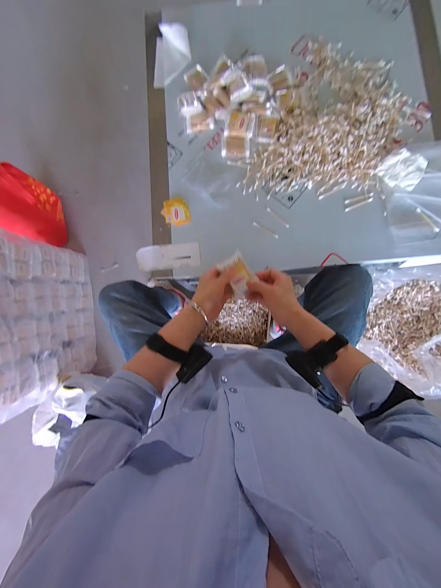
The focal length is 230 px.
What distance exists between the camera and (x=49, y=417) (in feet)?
2.69

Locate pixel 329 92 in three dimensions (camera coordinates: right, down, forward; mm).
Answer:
(281, -520, 597)

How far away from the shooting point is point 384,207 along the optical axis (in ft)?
1.85

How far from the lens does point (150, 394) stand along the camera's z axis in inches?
14.22

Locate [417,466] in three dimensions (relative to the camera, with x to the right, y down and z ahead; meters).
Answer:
(0.181, 0.158, 0.213)

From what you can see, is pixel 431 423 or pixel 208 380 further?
pixel 208 380

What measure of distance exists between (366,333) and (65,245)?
4.360 feet

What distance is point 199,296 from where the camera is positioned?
0.43 m

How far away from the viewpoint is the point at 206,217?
0.59 m

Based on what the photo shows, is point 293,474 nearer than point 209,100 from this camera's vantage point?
Yes

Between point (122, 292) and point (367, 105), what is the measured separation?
2.438 feet

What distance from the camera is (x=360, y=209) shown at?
57.1 cm

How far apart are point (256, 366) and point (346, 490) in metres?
0.26

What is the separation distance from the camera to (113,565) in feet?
0.53

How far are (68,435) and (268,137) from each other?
2.357 ft

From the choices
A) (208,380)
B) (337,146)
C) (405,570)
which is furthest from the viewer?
(337,146)

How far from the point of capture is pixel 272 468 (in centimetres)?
20.0

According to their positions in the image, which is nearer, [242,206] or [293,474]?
[293,474]

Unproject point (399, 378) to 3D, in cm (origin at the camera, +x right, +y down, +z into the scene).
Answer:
(55.8, 26.4, 72.3)

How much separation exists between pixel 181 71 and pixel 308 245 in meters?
0.59

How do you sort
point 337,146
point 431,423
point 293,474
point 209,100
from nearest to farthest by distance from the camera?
point 293,474 < point 431,423 < point 337,146 < point 209,100

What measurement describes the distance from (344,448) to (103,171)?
1348 millimetres

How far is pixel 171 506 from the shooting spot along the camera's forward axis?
192 mm
